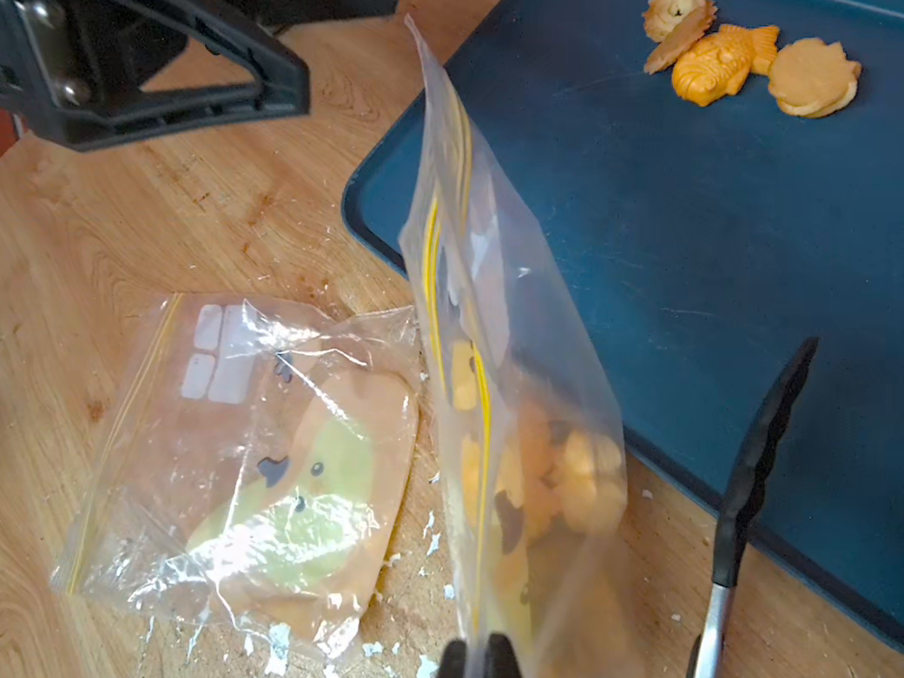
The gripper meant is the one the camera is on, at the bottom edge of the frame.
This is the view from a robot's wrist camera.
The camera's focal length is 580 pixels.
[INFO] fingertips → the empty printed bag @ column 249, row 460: 27.5 cm
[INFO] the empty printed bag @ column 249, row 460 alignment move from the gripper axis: 13.4 cm left; 12.1 cm down
